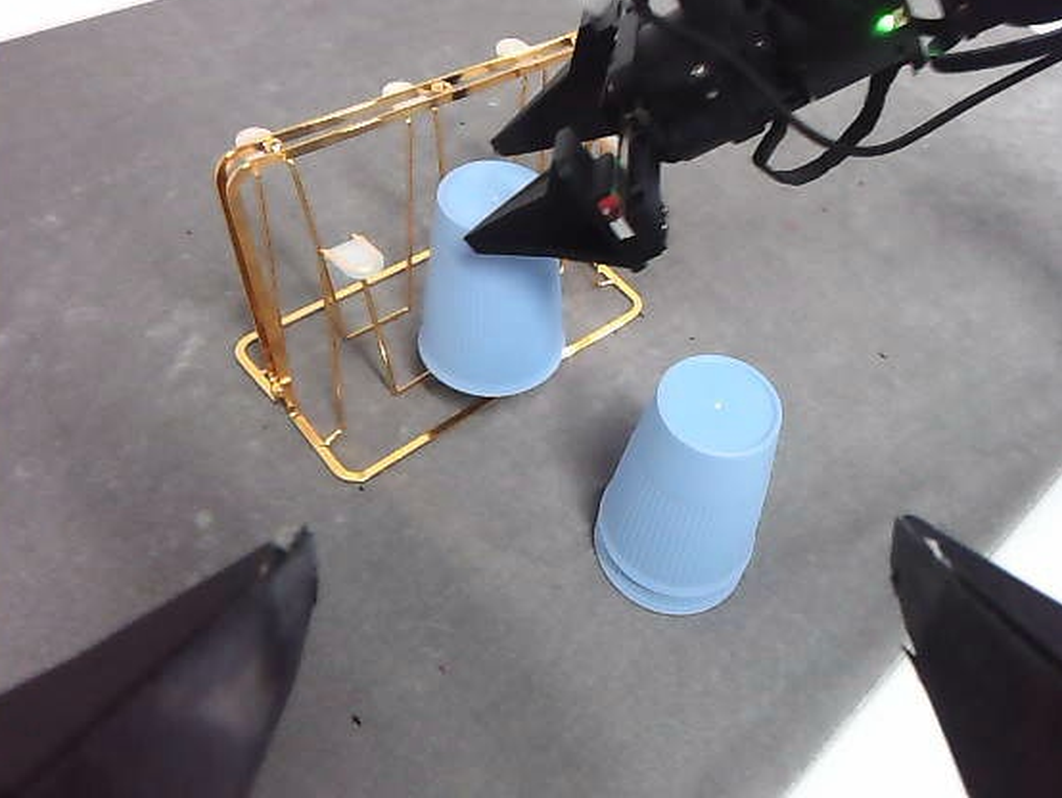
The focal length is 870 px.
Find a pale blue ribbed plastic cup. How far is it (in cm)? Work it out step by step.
Location: (491, 279)
Edges: (491, 160), (491, 396)
Span in pixels = 396 − 160 = 236 px
True span ≈ 12.7 cm
Distance = focal length × true span / span in pixels = 870 × 12.7 / 236 = 46.8 cm
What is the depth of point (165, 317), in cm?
54.3
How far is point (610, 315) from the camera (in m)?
0.590
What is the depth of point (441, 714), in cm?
40.8
